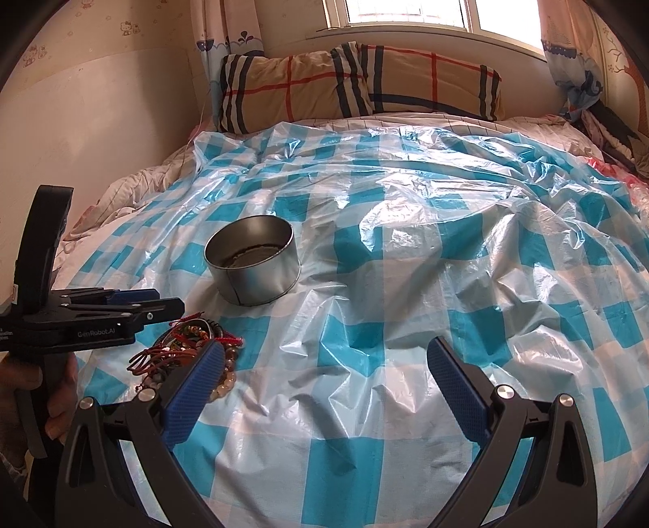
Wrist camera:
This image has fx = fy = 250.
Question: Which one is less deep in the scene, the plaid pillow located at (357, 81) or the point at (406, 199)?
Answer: The point at (406, 199).

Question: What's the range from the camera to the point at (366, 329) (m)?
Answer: 0.20 m.

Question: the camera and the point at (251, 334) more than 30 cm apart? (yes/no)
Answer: No.

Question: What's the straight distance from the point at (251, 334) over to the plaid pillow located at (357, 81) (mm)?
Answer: 966 mm.

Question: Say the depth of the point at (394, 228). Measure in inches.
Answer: 10 in.

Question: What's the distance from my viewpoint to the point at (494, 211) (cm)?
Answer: 23 cm.

